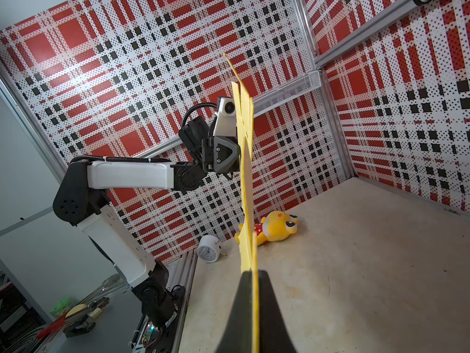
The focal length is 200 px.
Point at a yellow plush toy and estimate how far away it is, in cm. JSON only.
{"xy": [277, 225], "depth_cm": 62.3}
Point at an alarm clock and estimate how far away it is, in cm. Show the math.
Position in the image: (210, 246)
Endpoints: (205, 260), (214, 235)
Span in the image = √((214 − 205)² + (260 − 235)²) = 27 px
Physical span ≈ 9.3 cm
Depth = focal length × physical span / span in the image = 200 × 9.3 / 27 = 68.9 cm
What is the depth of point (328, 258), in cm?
51.4
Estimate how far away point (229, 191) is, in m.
0.841
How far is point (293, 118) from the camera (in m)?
0.823
